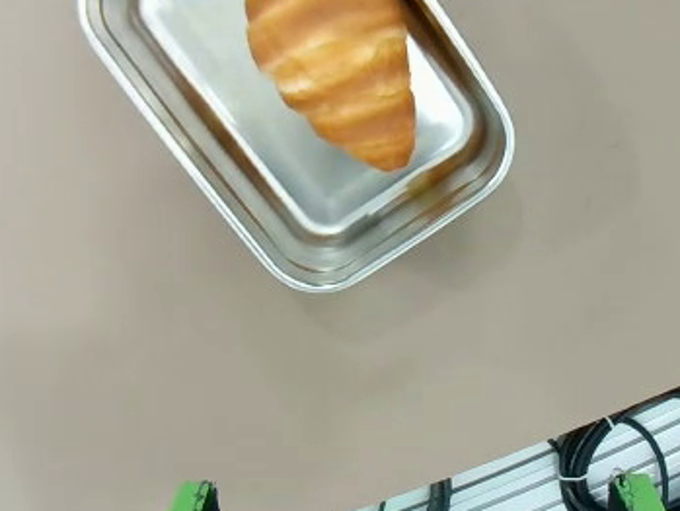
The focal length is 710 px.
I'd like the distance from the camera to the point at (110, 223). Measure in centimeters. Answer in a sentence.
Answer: The z-distance from the camera to the point at (110, 223) is 37.2 centimeters.
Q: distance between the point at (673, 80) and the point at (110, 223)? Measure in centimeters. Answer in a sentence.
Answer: The direct distance between the point at (673, 80) and the point at (110, 223) works out to 30.7 centimeters.
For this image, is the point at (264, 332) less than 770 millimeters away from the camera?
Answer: yes
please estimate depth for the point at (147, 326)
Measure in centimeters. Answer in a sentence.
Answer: The point at (147, 326) appears at a camera distance of 39.3 centimeters.
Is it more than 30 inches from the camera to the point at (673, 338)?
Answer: no
